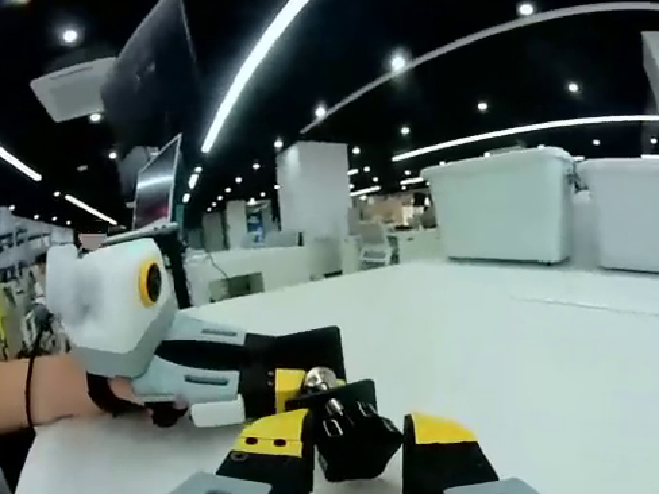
What distance is there between the spot at x=554, y=350 and the spot at x=490, y=111?
[a] 2.75m [b] 1.48m [c] 5.11m [d] 9.48m
Answer: c
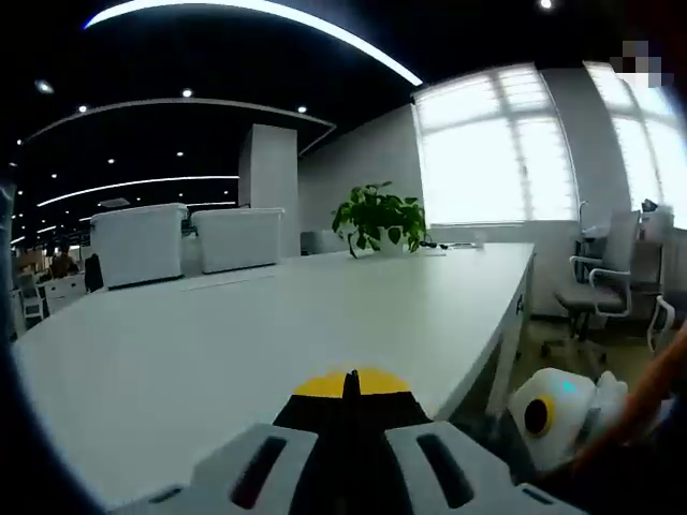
What distance is there between the spot at x=435, y=234 and the spot at x=275, y=262?
[a] 4.66m [b] 2.13m
Answer: b
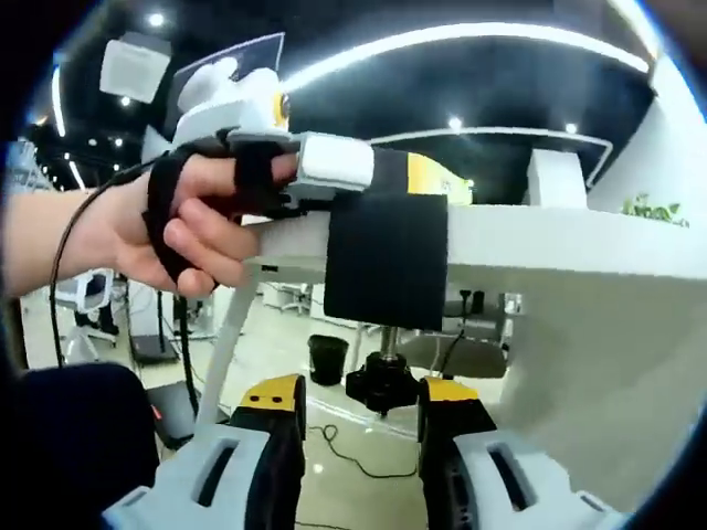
What distance is there between the spot at x=256, y=105 and the spot at x=327, y=441?
[a] 1.60m [b] 0.77m [c] 0.54m [d] 1.11m
Answer: d
